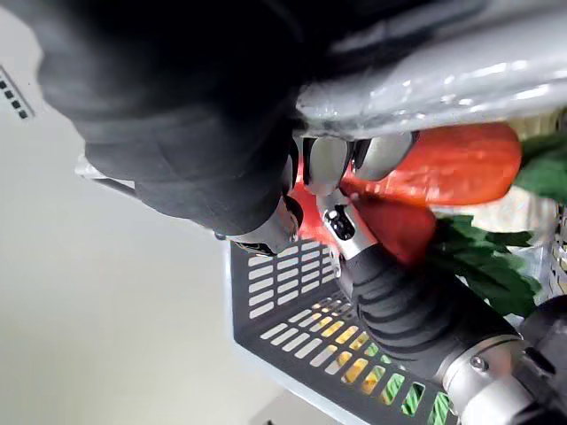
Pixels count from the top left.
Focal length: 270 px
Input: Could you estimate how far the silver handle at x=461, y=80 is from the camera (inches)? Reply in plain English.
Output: The silver handle at x=461, y=80 lies at roughly 2.1 in from the camera.
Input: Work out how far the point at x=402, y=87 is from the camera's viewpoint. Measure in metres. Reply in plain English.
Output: The camera is separated from the point at x=402, y=87 by 0.060 m.
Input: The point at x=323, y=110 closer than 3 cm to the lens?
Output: No
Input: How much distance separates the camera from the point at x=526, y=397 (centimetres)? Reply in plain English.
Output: The camera is separated from the point at x=526, y=397 by 13.2 cm.
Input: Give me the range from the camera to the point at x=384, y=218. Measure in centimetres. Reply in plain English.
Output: In this image, the depth of the point at x=384, y=218 is roughly 22.1 cm.
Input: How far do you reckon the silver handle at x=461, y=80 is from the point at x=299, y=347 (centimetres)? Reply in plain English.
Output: The estimated distance from the point at x=299, y=347 to the silver handle at x=461, y=80 is 31.1 cm.
